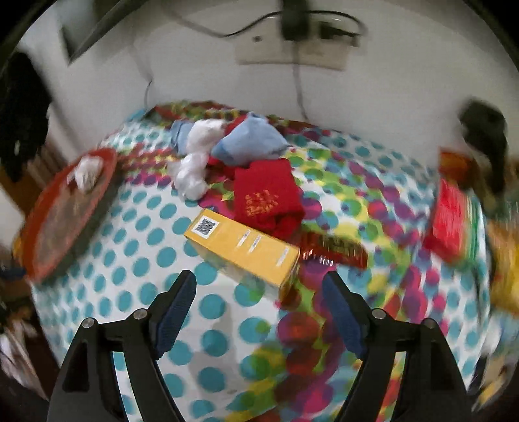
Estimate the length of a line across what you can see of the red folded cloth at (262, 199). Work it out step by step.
True size ≈ 6.6 cm
Opposite edges: (233, 199), (301, 199)
Apparent size = 301 - 233 = 68 px
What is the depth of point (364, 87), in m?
0.213
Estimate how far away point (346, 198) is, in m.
0.214
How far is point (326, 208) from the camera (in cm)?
21.0
